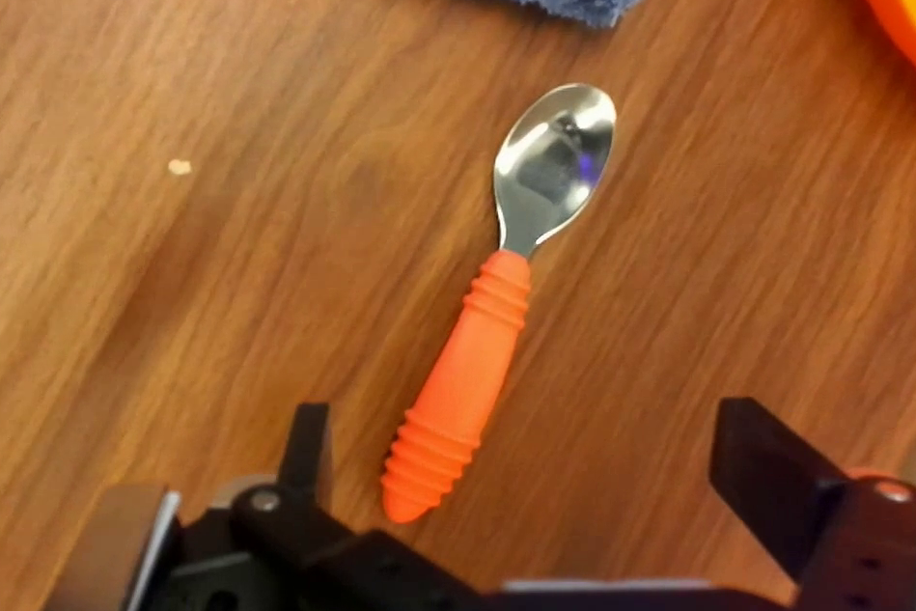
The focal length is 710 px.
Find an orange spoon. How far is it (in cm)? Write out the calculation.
Position in the image: (550, 162)
Opposite edges: (389, 516), (586, 85)
Apparent size = sqrt((586 - 389)^2 + (516 - 85)^2) = 474 px
Physical size: about 13.6 cm
Depth = focal length * physical size / apparent size = 710 * 13.6 / 474 = 20.4 cm
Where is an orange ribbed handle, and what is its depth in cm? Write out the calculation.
Position in the image: (447, 416)
Opposite edges: (396, 521), (526, 260)
Apparent size = sqrt((526 - 396)^2 + (521 - 260)^2) = 292 px
Physical size: about 8.5 cm
Depth = focal length * physical size / apparent size = 710 * 8.5 / 292 = 20.7 cm
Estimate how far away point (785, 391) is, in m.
0.238
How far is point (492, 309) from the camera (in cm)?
20.1
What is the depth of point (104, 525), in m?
0.105
